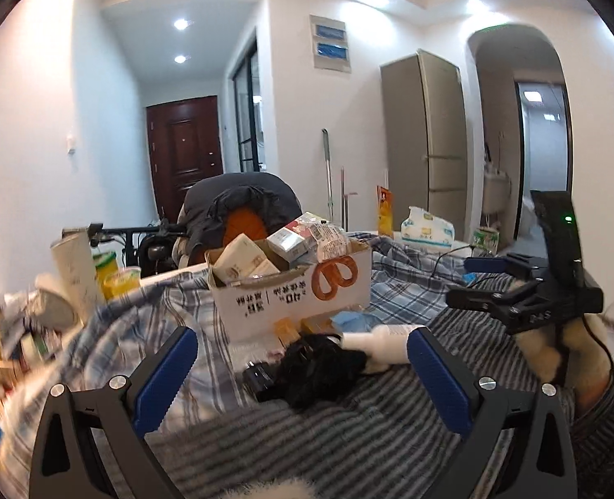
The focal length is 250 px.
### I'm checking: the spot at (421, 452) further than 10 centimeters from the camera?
Yes.

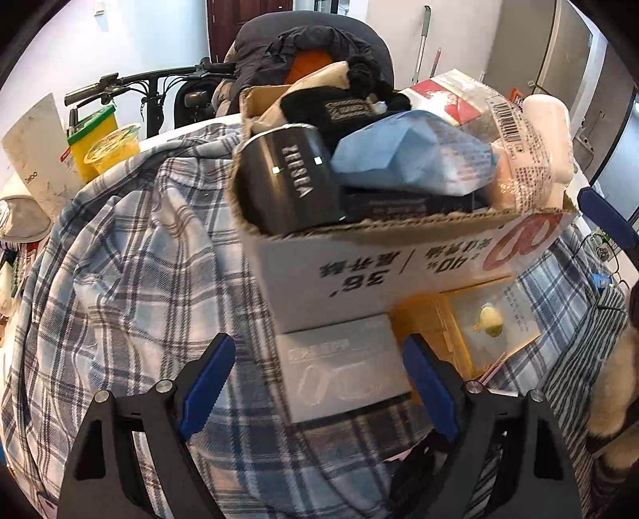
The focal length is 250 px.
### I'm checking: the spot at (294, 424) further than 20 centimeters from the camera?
No.

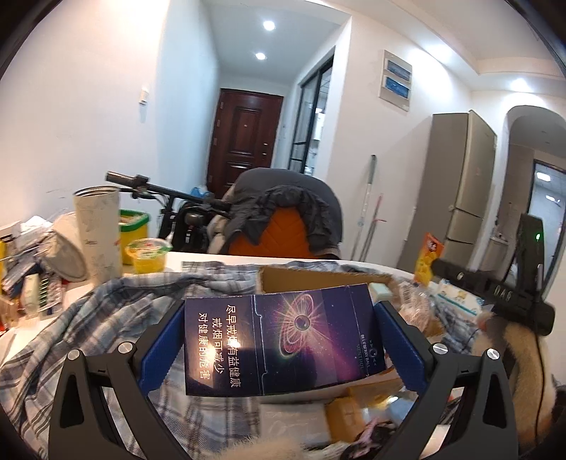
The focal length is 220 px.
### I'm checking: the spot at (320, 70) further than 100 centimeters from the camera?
Yes.

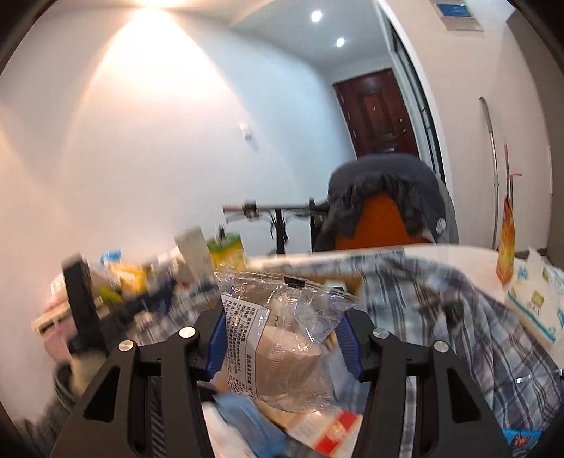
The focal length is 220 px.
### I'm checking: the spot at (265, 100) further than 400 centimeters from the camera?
No.

